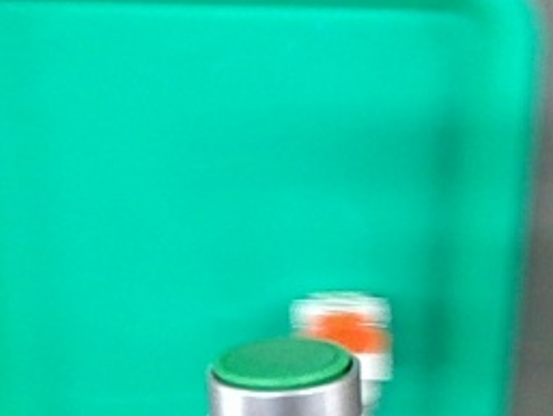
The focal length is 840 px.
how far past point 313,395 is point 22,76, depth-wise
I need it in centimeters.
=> Roughly 24.1 cm farther from the camera.
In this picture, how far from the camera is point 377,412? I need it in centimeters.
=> 41.7 cm from the camera.
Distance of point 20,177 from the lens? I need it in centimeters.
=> It's about 39.7 cm away.
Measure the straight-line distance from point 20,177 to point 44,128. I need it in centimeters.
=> Around 2.6 cm.
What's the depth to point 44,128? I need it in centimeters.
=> Roughly 39.0 cm from the viewpoint.
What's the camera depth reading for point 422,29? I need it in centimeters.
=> Estimated at 36.5 cm.
